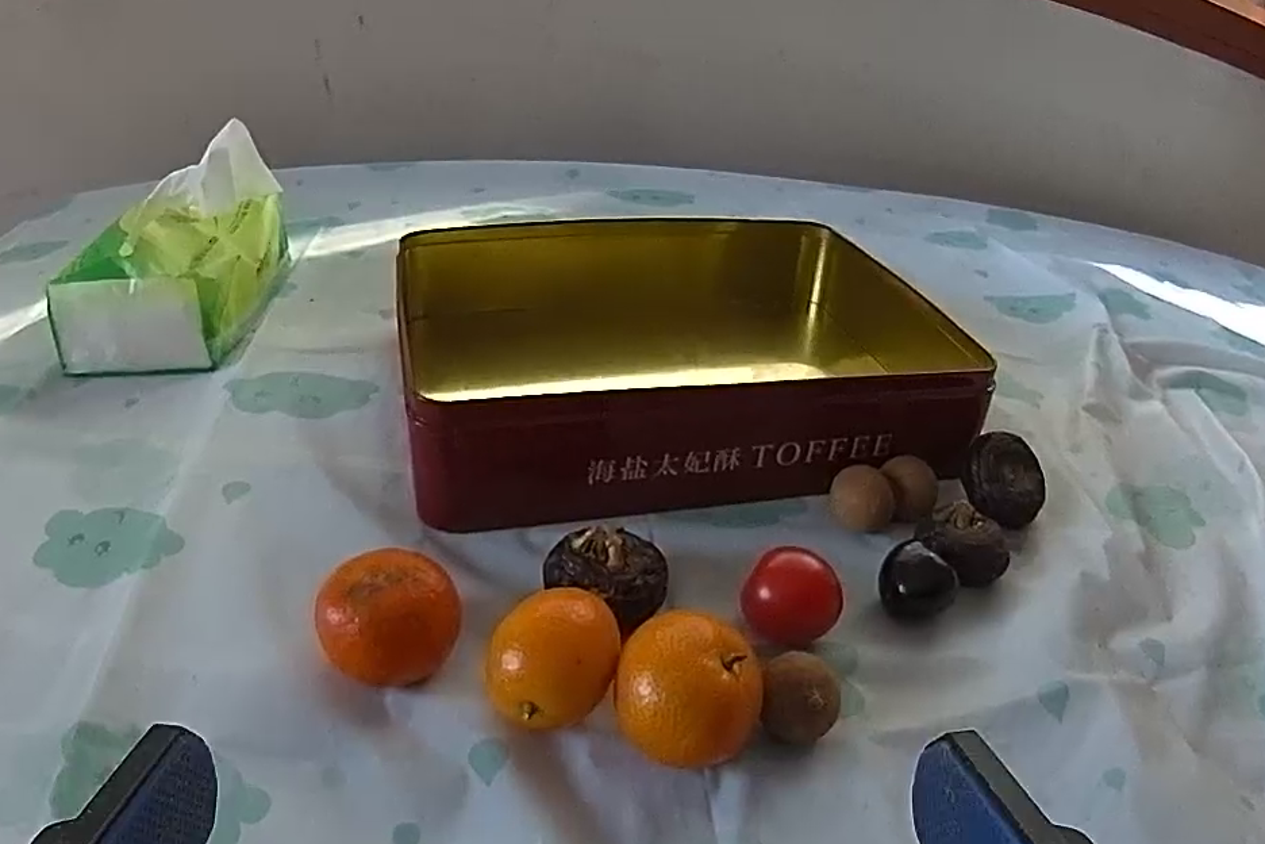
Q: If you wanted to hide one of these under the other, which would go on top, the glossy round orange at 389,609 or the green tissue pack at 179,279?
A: the green tissue pack
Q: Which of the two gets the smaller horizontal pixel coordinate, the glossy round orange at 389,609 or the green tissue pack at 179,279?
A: the green tissue pack
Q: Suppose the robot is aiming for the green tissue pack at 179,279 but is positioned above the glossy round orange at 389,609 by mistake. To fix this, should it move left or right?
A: left
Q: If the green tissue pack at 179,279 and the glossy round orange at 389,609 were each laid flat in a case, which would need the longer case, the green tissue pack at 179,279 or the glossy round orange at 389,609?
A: the green tissue pack
